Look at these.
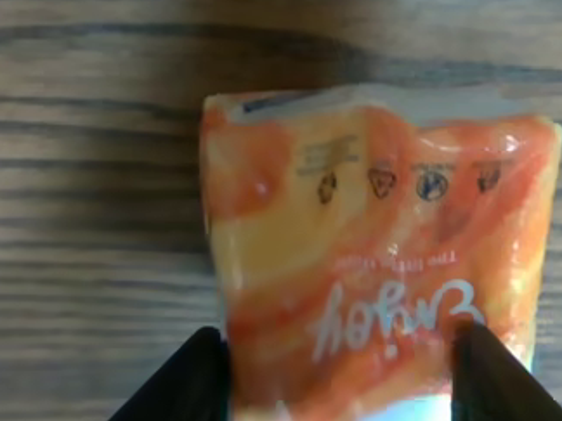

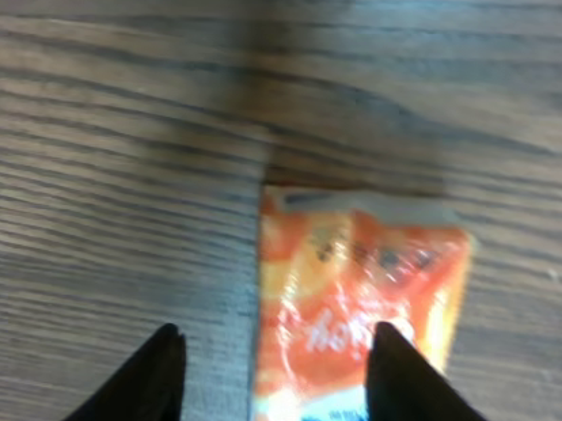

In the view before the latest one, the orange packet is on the right.
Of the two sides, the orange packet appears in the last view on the right.
